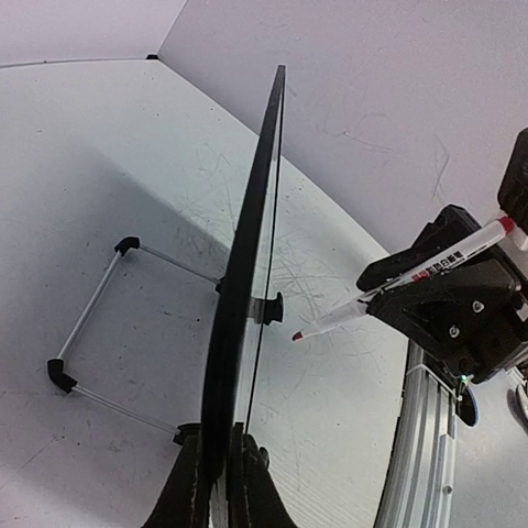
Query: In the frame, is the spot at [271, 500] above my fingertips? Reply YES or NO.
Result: NO.
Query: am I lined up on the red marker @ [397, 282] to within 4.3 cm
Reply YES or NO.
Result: NO.
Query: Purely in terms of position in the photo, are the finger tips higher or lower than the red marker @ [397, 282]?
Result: Lower.
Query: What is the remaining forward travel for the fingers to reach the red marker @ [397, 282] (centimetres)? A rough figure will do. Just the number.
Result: 8
